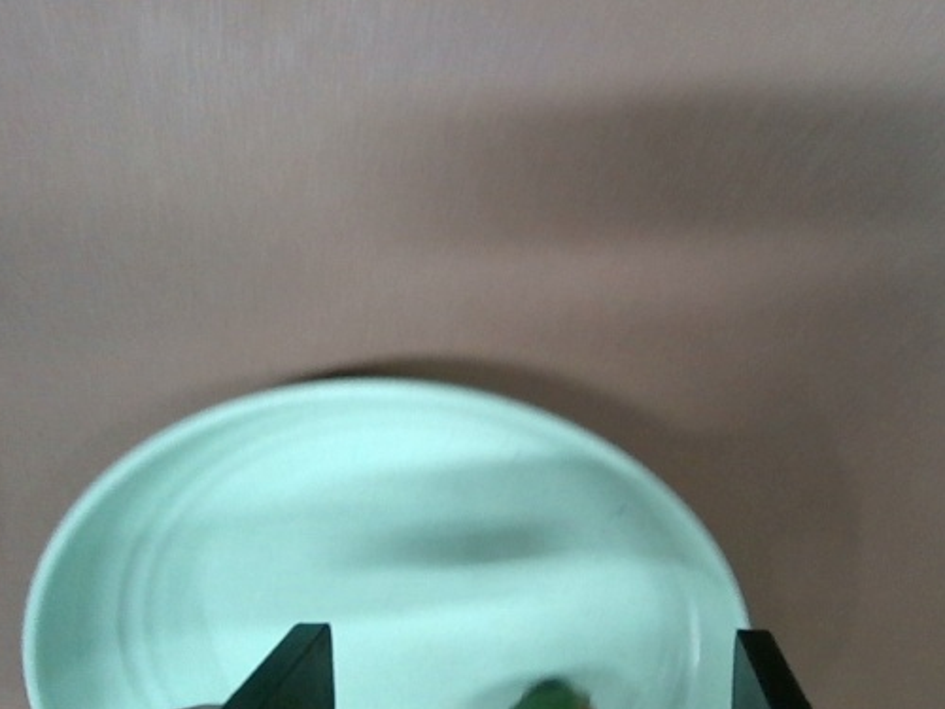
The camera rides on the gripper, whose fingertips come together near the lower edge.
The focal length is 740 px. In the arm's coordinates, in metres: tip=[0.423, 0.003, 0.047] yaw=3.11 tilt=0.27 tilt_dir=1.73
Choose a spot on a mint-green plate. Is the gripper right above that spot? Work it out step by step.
Mint-green plate: at (481, 551)
Going straight down, the gripper lands at: (534, 552)
Offset right in the picture ~ -0.016 m
Offset up in the picture ~ 0.001 m
Picture right, in the arm's axes = (cos(yaw), sin(yaw)) = (cos(3.11), sin(3.11)) = (-1.000, 0.032)
Picture up, in the arm's axes = (-sin(yaw), cos(yaw)) = (-0.032, -1.000)
Move = offset right * picture right + offset up * picture up = -0.016 * (-1.000, 0.032) + 0.001 * (-0.032, -1.000) = (0.016, -0.002) m
New position = tip + move = (0.423, 0.003) + (0.016, -0.002) = (0.439, 0.001) m
Distance to move = sqrt(0.016**2 + (-0.002)**2) = 0.016 m
Lined up (within 0.02 m)? 0.016 < 0.02, so yes
